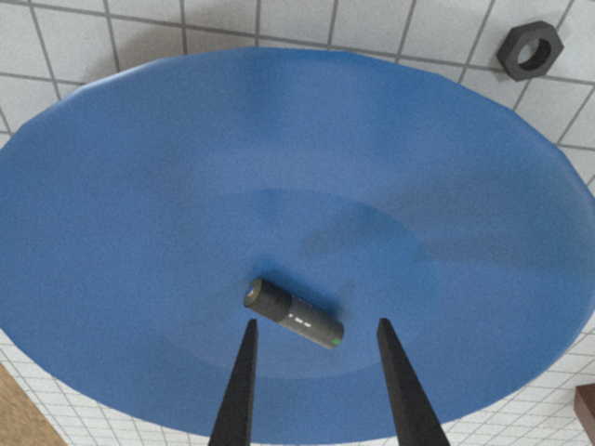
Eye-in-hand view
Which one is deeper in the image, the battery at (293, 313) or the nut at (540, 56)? The more distant is the battery.
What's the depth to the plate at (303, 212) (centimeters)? Approximately 13.7 cm.
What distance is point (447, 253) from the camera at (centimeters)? Its depth is about 14.7 cm.
